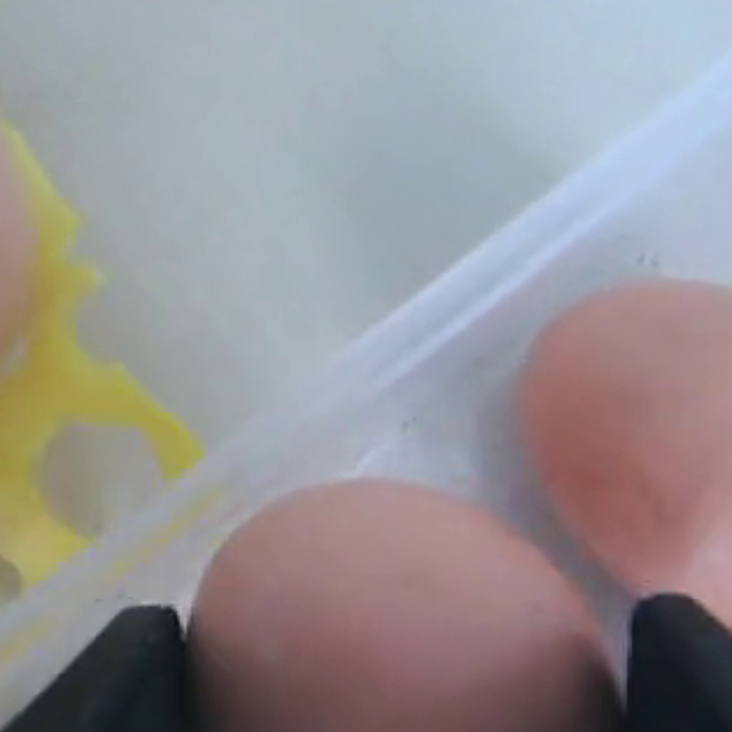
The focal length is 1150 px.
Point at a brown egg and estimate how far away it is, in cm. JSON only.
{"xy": [411, 705], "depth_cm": 10.8}
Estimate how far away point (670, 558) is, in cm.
14.1
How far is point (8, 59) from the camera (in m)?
0.184
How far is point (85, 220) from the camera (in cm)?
18.0
